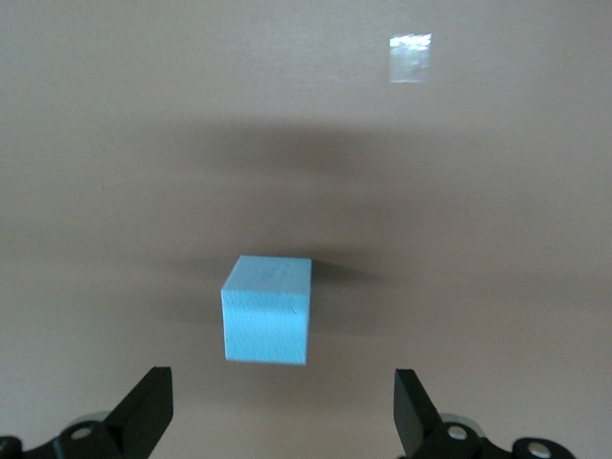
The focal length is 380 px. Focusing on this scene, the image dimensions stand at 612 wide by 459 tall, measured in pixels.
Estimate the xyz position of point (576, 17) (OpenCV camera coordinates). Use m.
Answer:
(0.173, -0.136, 0.240)

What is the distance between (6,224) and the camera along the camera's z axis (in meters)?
0.32

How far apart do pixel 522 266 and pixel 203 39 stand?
29.8cm

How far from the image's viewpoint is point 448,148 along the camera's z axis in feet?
0.90

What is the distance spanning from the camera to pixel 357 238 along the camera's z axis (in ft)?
1.00

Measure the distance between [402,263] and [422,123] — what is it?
0.11 m

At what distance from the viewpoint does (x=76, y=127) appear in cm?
28.3

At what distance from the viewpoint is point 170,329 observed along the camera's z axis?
34.7 centimetres

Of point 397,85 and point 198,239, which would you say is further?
point 198,239

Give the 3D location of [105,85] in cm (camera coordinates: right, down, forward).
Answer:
(-14.4, -10.4, 27.1)

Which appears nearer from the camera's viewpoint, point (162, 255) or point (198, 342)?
point (162, 255)

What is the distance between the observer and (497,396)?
355mm

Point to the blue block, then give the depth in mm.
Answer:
(268, 309), 246 mm

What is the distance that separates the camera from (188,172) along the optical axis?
291 mm

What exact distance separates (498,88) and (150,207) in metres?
0.27

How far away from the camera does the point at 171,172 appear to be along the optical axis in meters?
0.29

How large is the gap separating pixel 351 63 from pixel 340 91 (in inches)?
0.77

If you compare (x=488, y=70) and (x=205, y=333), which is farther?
(x=205, y=333)
